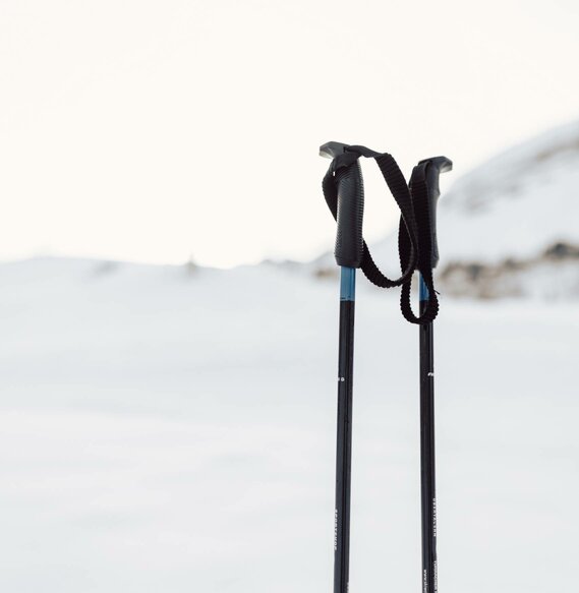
From this vantage point, how far off is the ski pole grip at column 347, row 204? (Unit: m) A rough figure will do.
1.3 meters
Guess how far the black foam grip at column 433, row 196 is from the lens. (Unit: m) A rough figure will do.
1.4 meters
I'd like the distance from the camera to the point at column 347, row 243. (Unit: m) A rough figure will do.
1.3 meters
How far would I have to move to get from the point at column 349, row 289 to the ski pole grip at column 347, row 204 in a straight line? (Unit: m) A rough figure will do.
0.1 meters
What's the range from the camera to the point at column 414, row 210? (Unit: m) A rough figure will do.
1.3 meters
